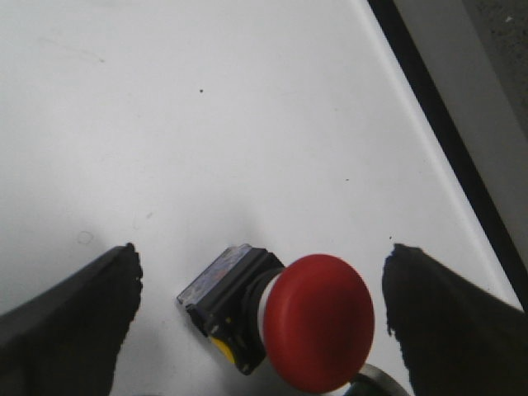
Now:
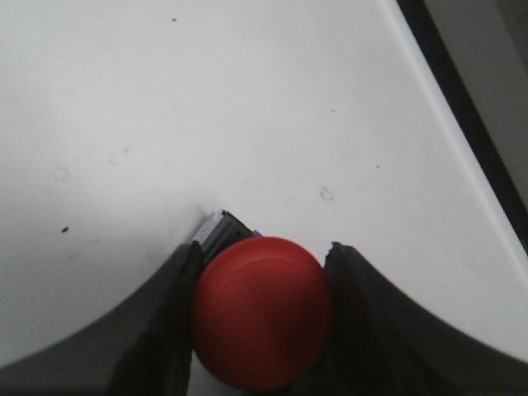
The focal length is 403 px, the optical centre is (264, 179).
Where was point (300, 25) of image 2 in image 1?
[321, 99]
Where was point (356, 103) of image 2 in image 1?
[371, 174]
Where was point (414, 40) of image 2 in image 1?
[425, 116]
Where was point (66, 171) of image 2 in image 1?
[92, 235]
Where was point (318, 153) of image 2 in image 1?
[333, 221]
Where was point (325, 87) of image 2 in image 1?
[342, 157]
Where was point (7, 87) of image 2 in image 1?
[44, 152]
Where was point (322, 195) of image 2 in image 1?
hidden
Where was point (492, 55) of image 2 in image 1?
[501, 135]
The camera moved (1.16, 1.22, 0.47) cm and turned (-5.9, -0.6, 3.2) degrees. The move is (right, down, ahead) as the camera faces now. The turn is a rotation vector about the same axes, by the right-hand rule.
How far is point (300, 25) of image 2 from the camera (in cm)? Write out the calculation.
Match in image 1: (321, 99)
Lens distortion: small
Corrected for the turn = (321, 99) rotated by (5.9, 0.6, -3.2) degrees = (321, 51)
Shift in y = 51 - 25 = 26 px
Pixels from centre = 51 - 179 = -128 px
Depth = (focal length * move down - pixels from centre * move ahead) / shift = (403 * 1.22 - (-128) * 0.47) / 26 = (491.66 - (-60.16)) / 26 = 551.82 / 26 = 21.2 cm
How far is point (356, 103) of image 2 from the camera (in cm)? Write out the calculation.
Match in image 1: (371, 174)
Lens distortion: small
Corrected for the turn = (371, 174) rotated by (5.9, 0.6, -3.2) degrees = (375, 126)
Shift in y = 126 - 103 = 23 px
Pixels from centre = 126 - 179 = -53 px
Depth = (focal length * move down - pixels from centre * move ahead) / shift = (403 * 1.22 - (-53) * 0.47) / 23 = (491.66 - (-24.91)) / 23 = 516.57 / 23 = 22.5 cm
